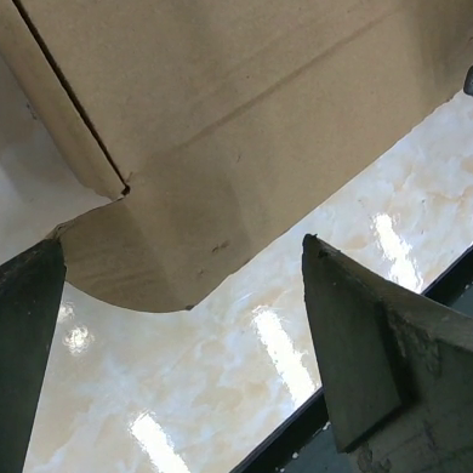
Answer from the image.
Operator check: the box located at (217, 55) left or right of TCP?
Right
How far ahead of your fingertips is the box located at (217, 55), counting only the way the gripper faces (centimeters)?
4.3cm
